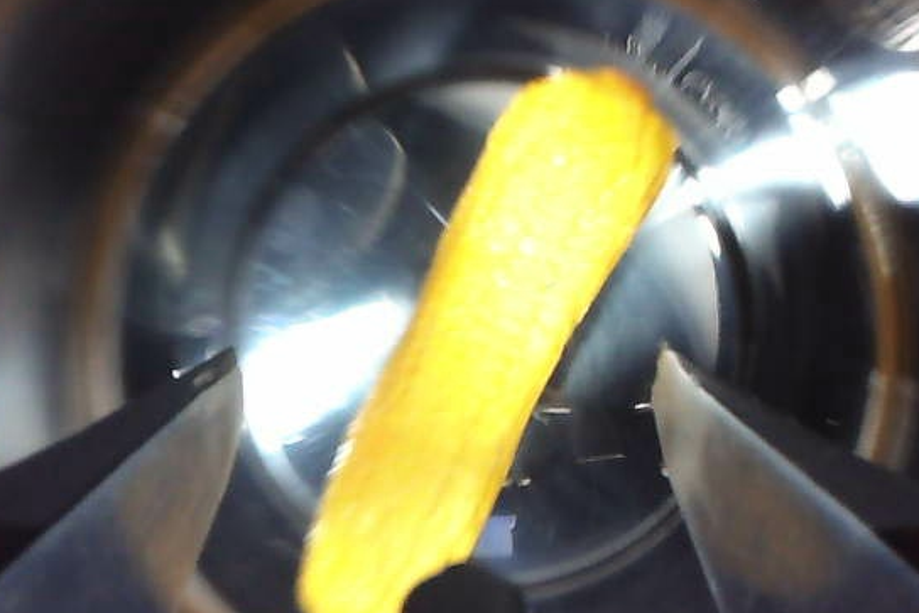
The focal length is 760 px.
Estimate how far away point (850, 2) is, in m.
0.149
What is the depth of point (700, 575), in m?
0.180
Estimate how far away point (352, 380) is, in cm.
19.8
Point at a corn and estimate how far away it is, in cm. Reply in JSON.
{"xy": [489, 343], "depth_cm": 14.6}
